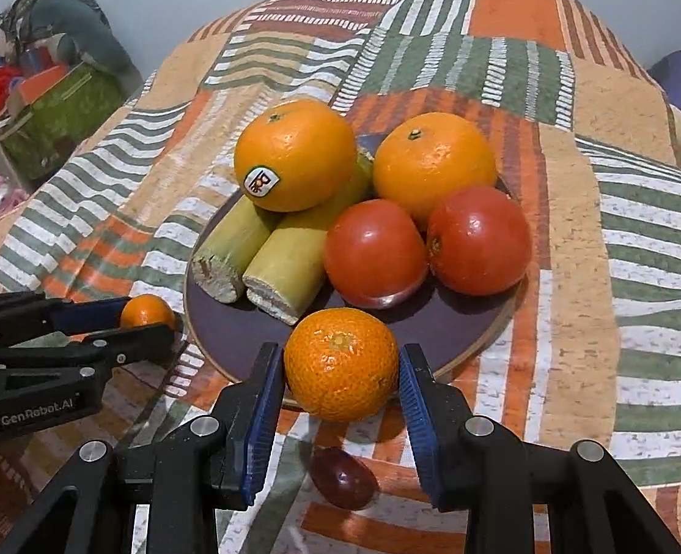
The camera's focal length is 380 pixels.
Question: camera to the dark purple plate seen at (471, 341) distance pls
[A] 31 cm
[B] 15 cm
Answer: B

Question: Find the distance between the dark purple plate seen at (471, 341) and the dark red plum seen at (342, 477).
[A] 7 cm
[B] 4 cm
Answer: A

Question: What's the 3D distance the small mandarin seen at (342, 372) to the spot at pixel (431, 544)?
[A] 26 cm
[B] 8 cm
[C] 46 cm
[D] 14 cm
Answer: B

Question: Is the dark red plum seen at (342, 477) less than 30 cm from the camera?
[A] No
[B] Yes
Answer: B

Question: How far into the scene is the small mandarin seen at (342, 372), counting from the camera?
[A] 96 cm
[B] 22 cm
[C] 10 cm
[D] 46 cm
Answer: C

Question: Work out whether the spot at pixel (567, 43) or the spot at pixel (209, 326) is the more distant one.
[A] the spot at pixel (567, 43)
[B] the spot at pixel (209, 326)
Answer: A

Question: Of the spot at pixel (433, 236) and the spot at pixel (187, 280), which lies nearer to the camera?
[A] the spot at pixel (187, 280)
[B] the spot at pixel (433, 236)
Answer: B

Question: Estimate how far from the lens the spot at pixel (491, 360) is.
[A] 3 cm
[B] 9 cm
[C] 5 cm
[D] 15 cm
Answer: D

